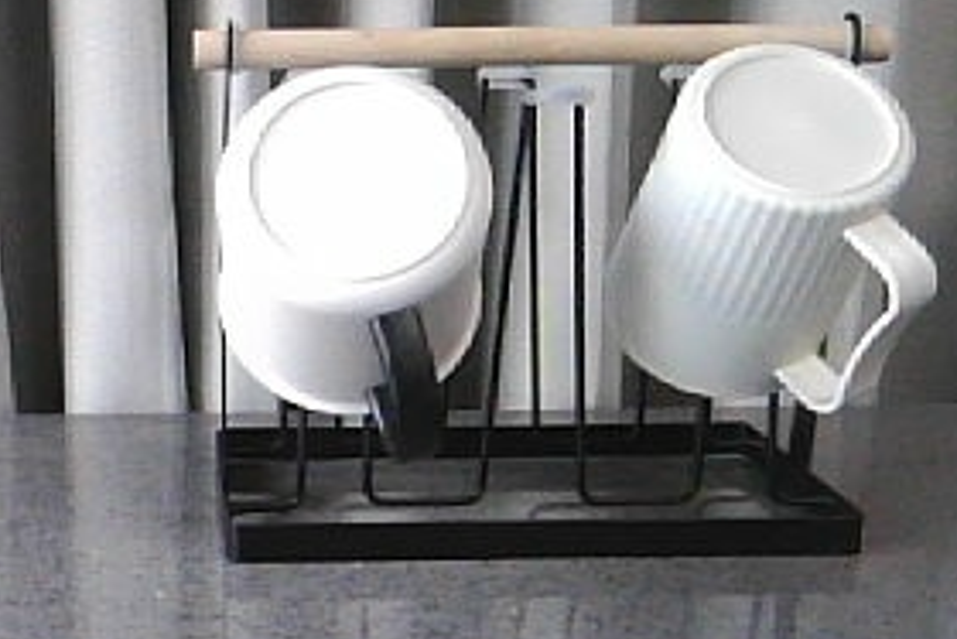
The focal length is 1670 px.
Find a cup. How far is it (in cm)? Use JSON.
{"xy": [753, 234], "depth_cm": 52.7}
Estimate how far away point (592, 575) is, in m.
0.56
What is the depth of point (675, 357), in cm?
57.9
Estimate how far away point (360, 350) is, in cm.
53.3
